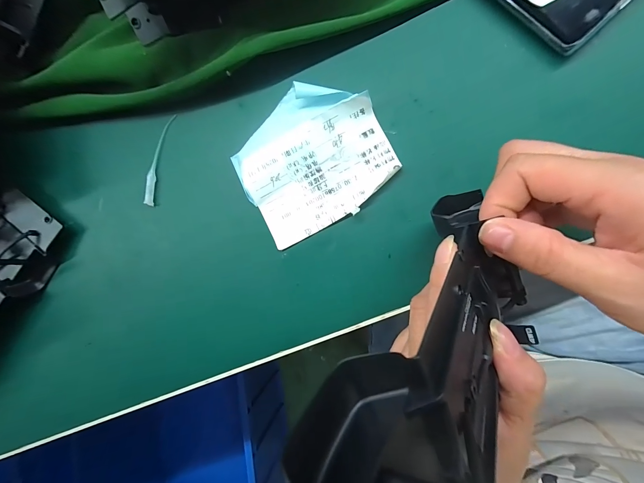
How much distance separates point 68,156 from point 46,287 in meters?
0.105

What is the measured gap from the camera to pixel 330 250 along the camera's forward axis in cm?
19.7

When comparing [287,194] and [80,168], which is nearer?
[287,194]

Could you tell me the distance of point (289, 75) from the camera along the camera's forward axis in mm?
197

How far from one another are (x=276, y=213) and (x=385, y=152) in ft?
0.277

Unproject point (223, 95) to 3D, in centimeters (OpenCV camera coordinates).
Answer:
(-6.9, -10.2, 20.3)

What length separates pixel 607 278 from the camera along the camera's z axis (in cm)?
10.4

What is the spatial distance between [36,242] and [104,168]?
0.239 ft

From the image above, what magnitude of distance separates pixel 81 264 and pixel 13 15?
0.177 metres

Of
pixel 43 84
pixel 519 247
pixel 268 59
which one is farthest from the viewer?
pixel 43 84

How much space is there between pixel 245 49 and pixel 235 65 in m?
0.012

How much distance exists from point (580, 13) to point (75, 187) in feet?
1.175

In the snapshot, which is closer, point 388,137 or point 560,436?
point 388,137

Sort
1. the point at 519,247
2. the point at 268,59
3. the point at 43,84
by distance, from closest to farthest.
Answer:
the point at 519,247 < the point at 268,59 < the point at 43,84

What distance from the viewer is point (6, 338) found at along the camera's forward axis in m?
0.221

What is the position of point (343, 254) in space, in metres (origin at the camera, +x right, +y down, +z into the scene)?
(0.014, 0.009, 0.196)

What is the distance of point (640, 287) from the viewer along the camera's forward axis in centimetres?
9.9

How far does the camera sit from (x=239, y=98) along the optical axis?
20.5 cm

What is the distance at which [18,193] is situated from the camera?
0.222 metres

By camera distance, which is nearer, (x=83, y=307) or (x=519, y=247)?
(x=519, y=247)

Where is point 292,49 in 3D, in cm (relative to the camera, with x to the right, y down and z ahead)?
(-1.9, -12.4, 18.9)

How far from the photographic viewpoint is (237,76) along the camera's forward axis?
19.6cm

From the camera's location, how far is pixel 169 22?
7.59 inches
